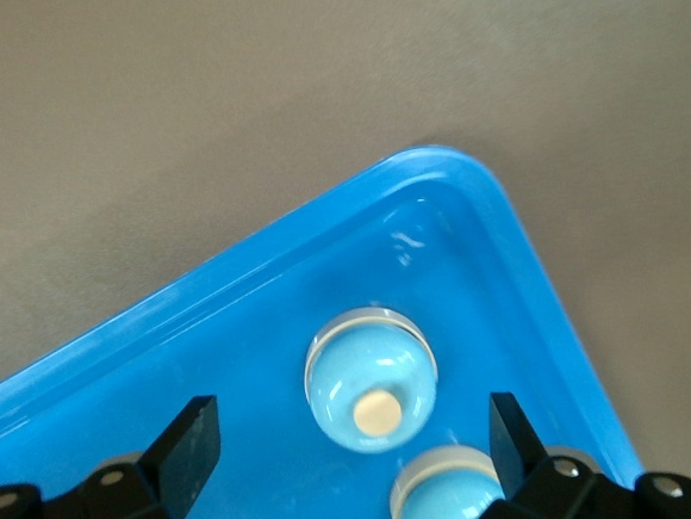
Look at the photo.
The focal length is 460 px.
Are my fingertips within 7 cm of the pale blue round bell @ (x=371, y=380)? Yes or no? Yes.
